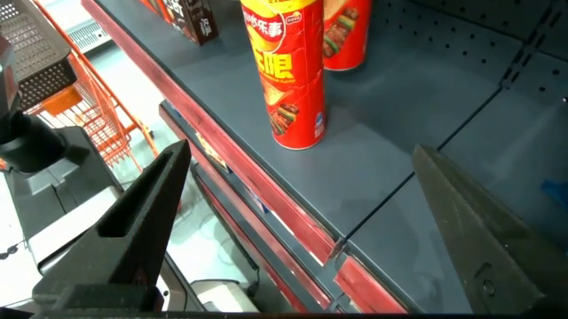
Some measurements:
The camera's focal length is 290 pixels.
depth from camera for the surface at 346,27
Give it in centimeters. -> Around 34.2 centimeters
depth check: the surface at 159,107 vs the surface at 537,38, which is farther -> The surface at 159,107
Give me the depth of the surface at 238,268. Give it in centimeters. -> Around 125.1 centimeters
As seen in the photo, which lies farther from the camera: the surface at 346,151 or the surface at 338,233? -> The surface at 346,151
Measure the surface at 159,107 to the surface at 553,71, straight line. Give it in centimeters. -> Around 108.3 centimeters
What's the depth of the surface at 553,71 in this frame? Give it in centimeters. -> Around 32.0 centimeters
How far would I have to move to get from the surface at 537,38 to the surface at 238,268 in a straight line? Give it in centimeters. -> Around 120.9 centimeters
